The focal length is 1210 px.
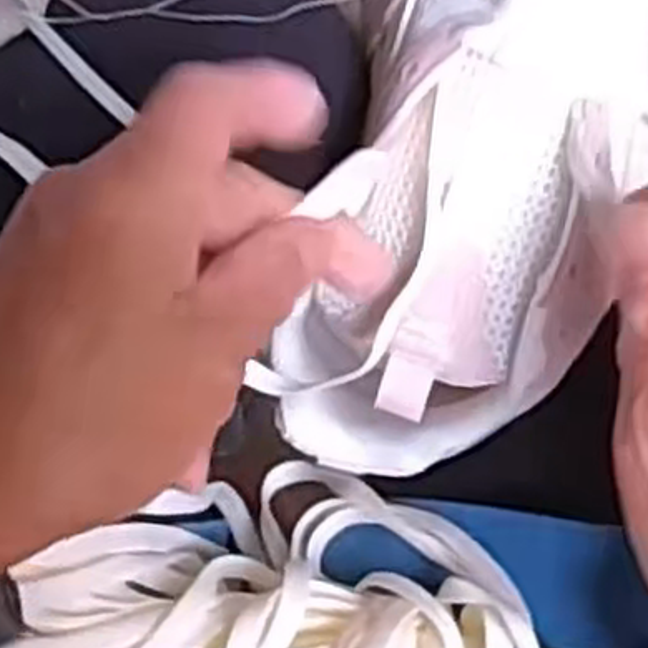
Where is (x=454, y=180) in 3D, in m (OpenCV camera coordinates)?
(0.038, -0.042, 0.349)

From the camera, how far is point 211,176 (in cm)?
27.6

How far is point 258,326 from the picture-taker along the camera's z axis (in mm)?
274

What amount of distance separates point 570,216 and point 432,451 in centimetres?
9.6

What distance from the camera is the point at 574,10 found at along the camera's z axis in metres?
0.341

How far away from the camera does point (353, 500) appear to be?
40.6cm

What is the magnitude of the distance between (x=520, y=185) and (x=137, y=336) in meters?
0.148

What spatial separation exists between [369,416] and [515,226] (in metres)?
0.083

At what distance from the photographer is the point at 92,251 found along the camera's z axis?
0.250 meters

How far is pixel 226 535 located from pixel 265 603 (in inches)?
3.23

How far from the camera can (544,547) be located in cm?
37.7

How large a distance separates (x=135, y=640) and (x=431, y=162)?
0.532ft

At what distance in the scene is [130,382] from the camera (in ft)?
0.826

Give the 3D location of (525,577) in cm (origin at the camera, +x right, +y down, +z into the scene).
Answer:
(6.3, 7.9, 37.6)

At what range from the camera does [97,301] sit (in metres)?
0.247

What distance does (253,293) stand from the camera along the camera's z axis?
0.901 ft

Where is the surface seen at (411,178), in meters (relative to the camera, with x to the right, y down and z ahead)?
(0.025, -0.042, 0.348)
